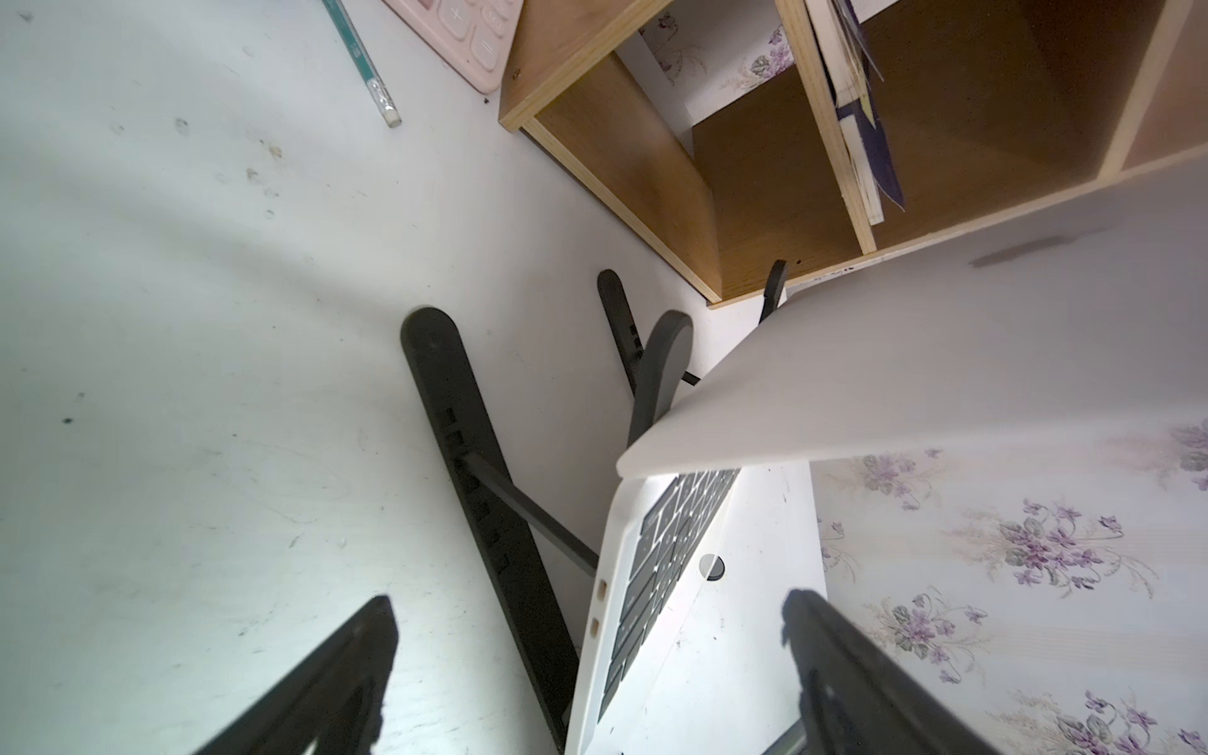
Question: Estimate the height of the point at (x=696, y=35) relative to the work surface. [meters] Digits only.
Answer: 0.041

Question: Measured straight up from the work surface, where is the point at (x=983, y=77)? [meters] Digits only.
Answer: 0.277

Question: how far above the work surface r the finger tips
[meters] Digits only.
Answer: 0.120

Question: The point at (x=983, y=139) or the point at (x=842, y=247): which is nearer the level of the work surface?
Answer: point at (x=842, y=247)

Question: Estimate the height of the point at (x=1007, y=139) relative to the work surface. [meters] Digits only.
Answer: 0.278

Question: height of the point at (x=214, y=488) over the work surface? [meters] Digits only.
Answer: 0.000

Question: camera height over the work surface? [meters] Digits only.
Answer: 0.187

